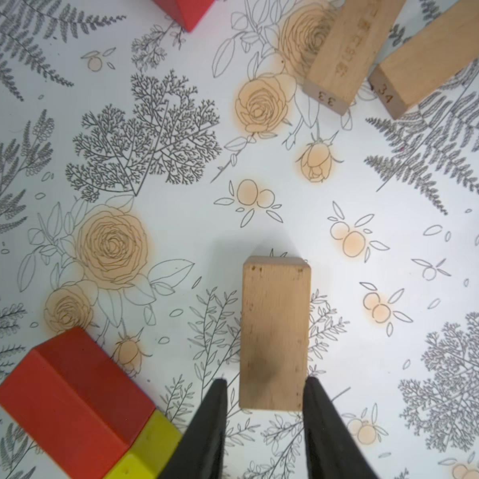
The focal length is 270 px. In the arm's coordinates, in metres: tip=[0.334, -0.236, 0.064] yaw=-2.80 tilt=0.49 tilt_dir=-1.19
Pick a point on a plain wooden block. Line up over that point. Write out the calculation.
Plain wooden block: at (275, 331)
Where the gripper would land: (262, 366)
Gap right in the picture ≈ 0.006 m
Gap up in the picture ≈ 0.014 m
Picture right, in the arm's axes = (cos(yaw), sin(yaw)) = (cos(-2.80), sin(-2.80)) = (-0.942, -0.335)
Picture up, in the arm's axes = (-sin(yaw), cos(yaw)) = (0.335, -0.942)
Move = gap right · picture right + gap up · picture up = 0.006 · (-0.942, -0.335) + 0.014 · (0.335, -0.942) = (-0.001, -0.015) m
Goal = tip + move = (0.334, -0.236) + (-0.001, -0.015) = (0.333, -0.251) m
Distance to move = √((-0.001)² + (-0.015)²) = 0.015 m
Lined up to begin with (within 0.02 m)? 0.015 < 0.02, so yes
